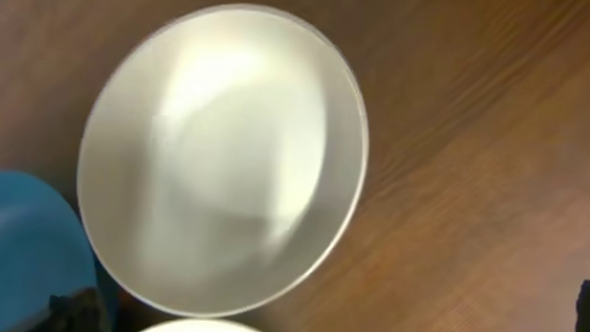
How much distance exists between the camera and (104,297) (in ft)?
1.117

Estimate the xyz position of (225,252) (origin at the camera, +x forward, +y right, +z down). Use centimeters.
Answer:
(33.1, -4.7, 6.0)

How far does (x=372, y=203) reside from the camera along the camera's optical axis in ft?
0.998

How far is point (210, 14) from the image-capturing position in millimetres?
315

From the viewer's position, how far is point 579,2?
281 millimetres

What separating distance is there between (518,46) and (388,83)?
0.088 meters

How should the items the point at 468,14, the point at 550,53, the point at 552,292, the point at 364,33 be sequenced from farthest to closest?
the point at 364,33
the point at 468,14
the point at 550,53
the point at 552,292

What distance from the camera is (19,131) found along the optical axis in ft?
1.362

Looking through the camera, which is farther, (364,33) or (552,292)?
(364,33)

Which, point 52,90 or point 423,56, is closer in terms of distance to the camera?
point 423,56

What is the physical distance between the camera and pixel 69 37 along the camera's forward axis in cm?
41.9

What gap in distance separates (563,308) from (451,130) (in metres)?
0.123

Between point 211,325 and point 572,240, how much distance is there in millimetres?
218

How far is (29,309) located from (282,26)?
0.289 meters

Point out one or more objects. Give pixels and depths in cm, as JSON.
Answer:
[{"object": "beige bowl", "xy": [221, 158], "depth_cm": 34.5}]

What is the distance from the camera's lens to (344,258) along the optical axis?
0.303 m

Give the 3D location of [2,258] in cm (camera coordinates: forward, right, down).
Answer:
(39.1, -23.3, 7.3)

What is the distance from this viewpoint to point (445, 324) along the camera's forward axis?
0.904 ft
